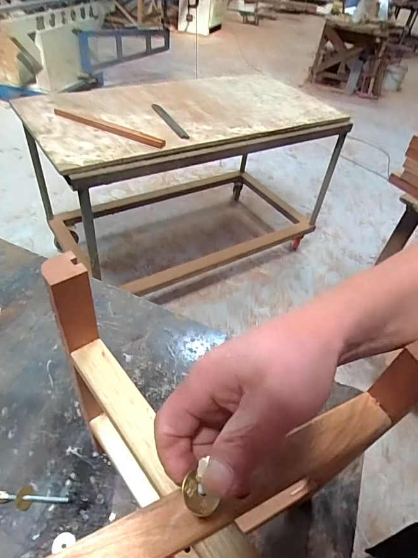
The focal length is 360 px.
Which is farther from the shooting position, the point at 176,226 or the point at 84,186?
the point at 176,226

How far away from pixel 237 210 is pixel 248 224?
0.105 meters

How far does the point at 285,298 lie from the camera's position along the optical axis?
1.660 metres

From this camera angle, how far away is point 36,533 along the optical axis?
0.421 m

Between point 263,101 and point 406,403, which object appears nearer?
point 406,403

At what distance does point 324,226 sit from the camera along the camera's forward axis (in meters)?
2.045

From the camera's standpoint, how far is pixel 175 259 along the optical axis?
1.756m

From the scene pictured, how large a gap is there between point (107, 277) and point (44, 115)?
702 millimetres

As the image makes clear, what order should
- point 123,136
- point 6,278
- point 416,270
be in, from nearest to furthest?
point 416,270 < point 6,278 < point 123,136

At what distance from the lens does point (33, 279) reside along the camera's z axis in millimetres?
693

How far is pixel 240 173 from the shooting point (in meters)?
2.030

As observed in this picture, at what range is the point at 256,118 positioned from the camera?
4.382 ft

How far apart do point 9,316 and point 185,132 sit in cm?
80.7

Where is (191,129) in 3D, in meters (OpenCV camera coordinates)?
(-0.059, -0.494, 1.188)

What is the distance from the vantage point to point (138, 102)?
4.400 feet

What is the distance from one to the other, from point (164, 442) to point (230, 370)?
5.8cm

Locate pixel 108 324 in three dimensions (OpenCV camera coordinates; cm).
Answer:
(-18.0, 8.1, 64.3)

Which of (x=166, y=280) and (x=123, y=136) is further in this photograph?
(x=166, y=280)

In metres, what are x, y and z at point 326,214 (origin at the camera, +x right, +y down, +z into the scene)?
(0.680, -0.372, 2.088)

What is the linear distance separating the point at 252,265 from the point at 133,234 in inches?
25.04

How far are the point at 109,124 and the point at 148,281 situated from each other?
0.559m

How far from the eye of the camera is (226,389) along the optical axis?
20.1 cm

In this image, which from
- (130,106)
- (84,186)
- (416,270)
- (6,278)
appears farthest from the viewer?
(130,106)
